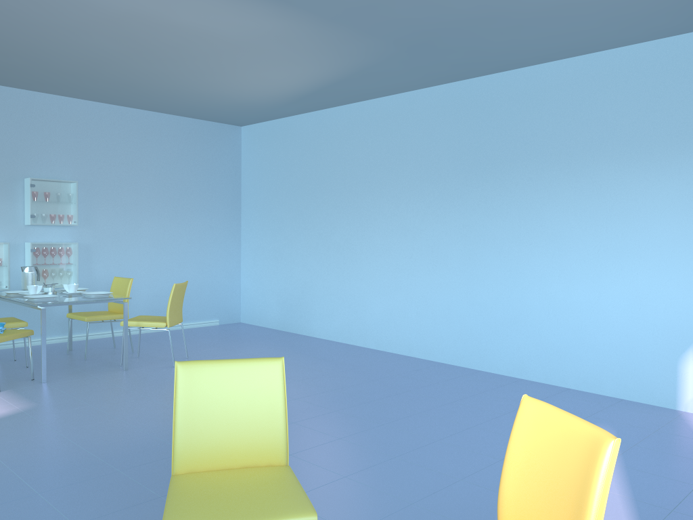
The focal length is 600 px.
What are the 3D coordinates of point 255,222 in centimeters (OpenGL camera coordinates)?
(-113, 47, -744)

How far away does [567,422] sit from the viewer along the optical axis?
1.34 m

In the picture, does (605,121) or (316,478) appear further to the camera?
(605,121)

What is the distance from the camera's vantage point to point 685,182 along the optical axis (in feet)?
13.0

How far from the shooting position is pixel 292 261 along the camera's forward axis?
690 cm

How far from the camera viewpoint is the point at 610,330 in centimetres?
420

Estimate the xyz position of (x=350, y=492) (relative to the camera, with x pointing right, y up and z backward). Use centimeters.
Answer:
(2, -100, -257)

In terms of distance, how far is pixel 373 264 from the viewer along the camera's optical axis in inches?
233

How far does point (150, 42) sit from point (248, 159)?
319cm

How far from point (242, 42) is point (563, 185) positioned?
2.61m

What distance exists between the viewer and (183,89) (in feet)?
18.9

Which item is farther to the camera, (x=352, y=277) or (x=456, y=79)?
(x=352, y=277)

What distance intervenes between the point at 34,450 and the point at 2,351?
3.09m

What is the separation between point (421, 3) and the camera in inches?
141

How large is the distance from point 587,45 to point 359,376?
2997 mm

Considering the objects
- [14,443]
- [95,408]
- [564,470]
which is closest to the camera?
[564,470]

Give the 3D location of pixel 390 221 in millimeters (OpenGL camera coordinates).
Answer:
(418, 366, -5746)

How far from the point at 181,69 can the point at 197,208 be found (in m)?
2.41

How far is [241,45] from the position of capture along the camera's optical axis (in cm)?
440

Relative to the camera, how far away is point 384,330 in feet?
19.1

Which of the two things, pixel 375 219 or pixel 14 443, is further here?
pixel 375 219

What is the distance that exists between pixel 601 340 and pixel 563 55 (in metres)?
2.16

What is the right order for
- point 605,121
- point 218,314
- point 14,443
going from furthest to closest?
point 218,314, point 605,121, point 14,443
